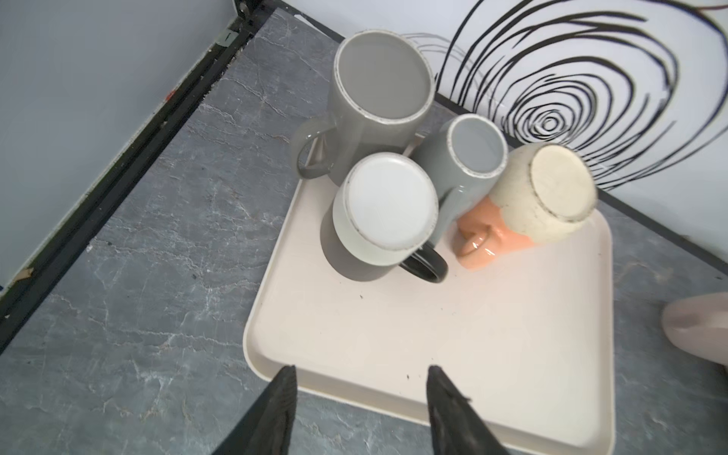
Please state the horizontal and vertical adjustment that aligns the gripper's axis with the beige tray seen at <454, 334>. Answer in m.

0.098 metres right / 0.120 metres down

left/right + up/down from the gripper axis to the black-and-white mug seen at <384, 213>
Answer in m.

0.017 metres right / 0.022 metres up

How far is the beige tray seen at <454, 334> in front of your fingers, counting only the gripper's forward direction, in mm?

128 millimetres

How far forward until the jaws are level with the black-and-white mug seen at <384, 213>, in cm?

9.5 centimetres

